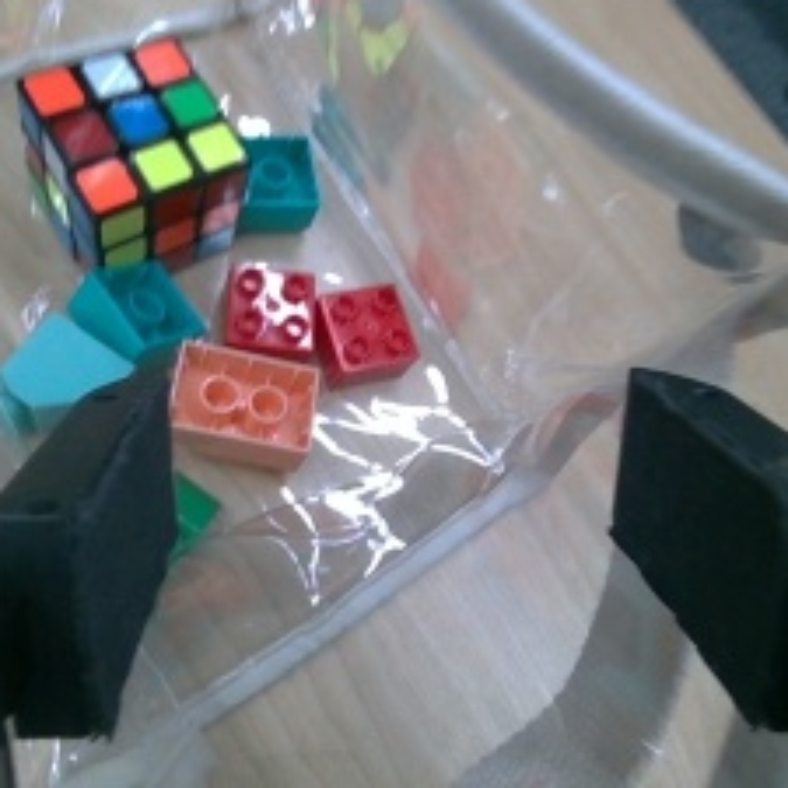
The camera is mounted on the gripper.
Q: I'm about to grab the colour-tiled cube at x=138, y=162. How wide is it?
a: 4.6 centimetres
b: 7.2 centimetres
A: b: 7.2 centimetres
